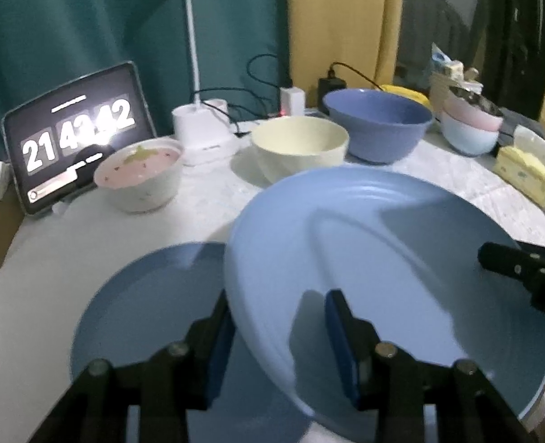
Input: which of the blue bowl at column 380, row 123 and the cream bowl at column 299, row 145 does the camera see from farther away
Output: the cream bowl
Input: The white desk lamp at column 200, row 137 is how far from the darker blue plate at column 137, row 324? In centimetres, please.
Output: about 31.2 cm
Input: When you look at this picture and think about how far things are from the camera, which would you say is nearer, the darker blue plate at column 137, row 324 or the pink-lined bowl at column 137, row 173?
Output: the darker blue plate
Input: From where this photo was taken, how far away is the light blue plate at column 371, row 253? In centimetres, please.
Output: about 17.4 cm
